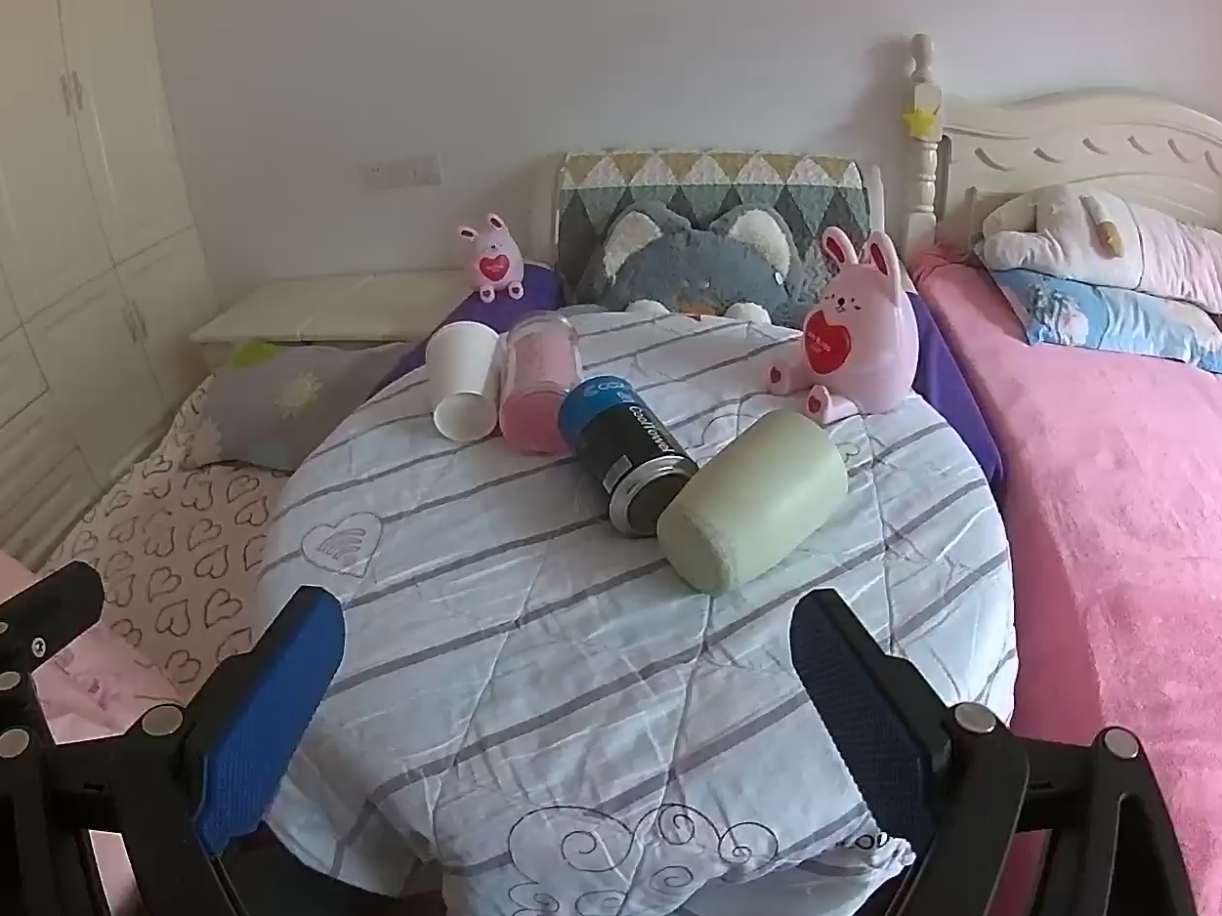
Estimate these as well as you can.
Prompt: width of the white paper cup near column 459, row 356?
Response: Roughly 2 in.

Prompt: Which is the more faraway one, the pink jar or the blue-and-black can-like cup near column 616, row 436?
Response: The pink jar.

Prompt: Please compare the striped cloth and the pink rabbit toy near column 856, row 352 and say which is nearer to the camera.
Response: The striped cloth.

